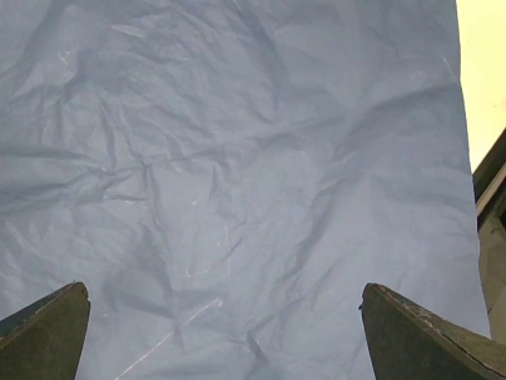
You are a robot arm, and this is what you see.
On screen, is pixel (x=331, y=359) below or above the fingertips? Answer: below
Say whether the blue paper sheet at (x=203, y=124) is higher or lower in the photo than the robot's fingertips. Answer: higher
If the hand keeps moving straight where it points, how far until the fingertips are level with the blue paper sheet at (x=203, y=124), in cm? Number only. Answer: 18.1
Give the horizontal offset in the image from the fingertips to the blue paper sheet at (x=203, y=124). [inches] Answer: left by 0.6
